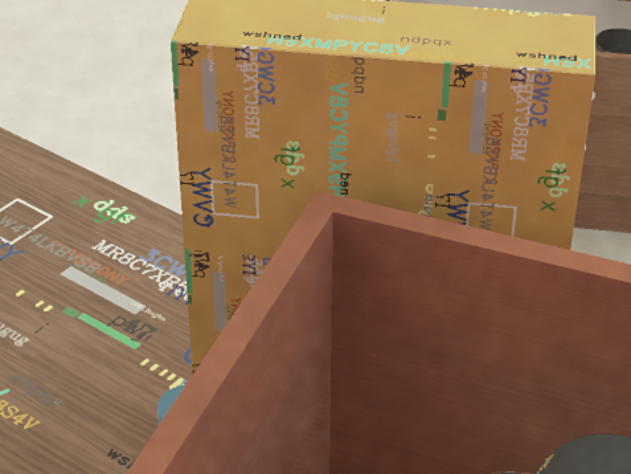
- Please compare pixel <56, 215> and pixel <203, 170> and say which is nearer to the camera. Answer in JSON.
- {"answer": "pixel <203, 170>"}
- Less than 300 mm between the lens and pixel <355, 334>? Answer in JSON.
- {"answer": false}
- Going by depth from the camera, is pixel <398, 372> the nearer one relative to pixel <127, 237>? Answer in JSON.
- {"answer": true}
